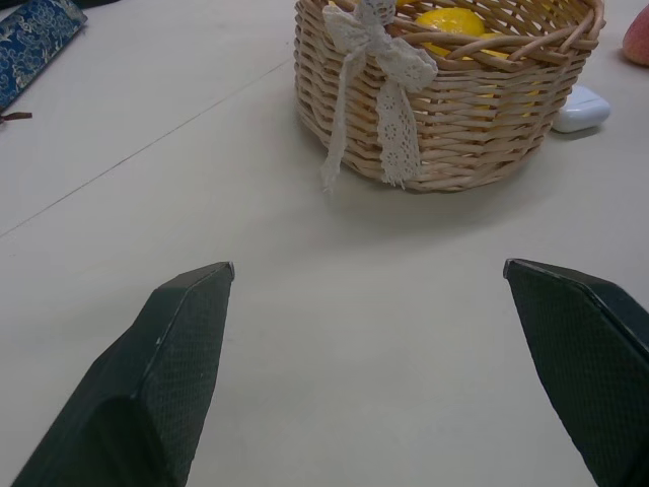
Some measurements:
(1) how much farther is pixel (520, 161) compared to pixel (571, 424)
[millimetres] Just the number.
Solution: 205
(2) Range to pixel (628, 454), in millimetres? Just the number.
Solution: 63
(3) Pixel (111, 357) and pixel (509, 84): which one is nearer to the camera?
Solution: pixel (111, 357)
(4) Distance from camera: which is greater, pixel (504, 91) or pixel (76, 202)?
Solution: pixel (76, 202)
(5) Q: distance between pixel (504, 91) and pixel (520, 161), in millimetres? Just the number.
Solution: 72
